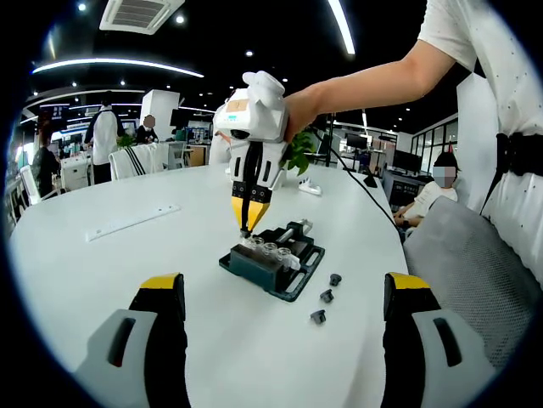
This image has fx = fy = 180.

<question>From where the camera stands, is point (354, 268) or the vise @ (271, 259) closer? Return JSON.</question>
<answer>{"answer": "vise @ (271, 259)"}</answer>
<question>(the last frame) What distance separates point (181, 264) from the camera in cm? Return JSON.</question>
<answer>{"answer_cm": 24.5}</answer>
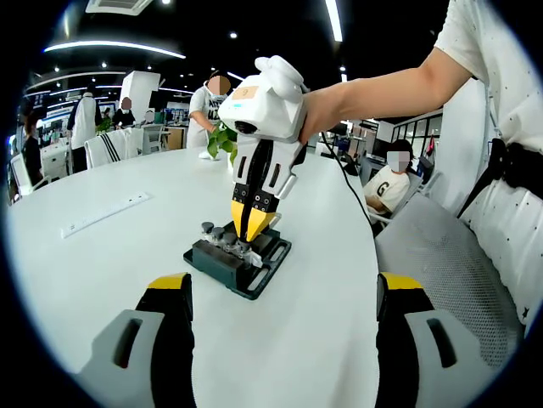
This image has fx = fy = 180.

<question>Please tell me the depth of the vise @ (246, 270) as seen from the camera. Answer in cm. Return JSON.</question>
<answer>{"answer_cm": 22.4}</answer>
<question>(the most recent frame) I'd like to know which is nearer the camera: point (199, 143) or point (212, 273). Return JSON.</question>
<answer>{"answer": "point (212, 273)"}</answer>
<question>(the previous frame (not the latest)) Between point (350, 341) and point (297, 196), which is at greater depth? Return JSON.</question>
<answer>{"answer": "point (297, 196)"}</answer>
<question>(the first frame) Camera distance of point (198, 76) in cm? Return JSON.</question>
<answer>{"answer_cm": 324.9}</answer>
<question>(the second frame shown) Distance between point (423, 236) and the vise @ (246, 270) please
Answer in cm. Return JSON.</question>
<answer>{"answer_cm": 32.3}</answer>
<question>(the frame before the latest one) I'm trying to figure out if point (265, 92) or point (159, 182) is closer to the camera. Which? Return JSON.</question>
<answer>{"answer": "point (265, 92)"}</answer>
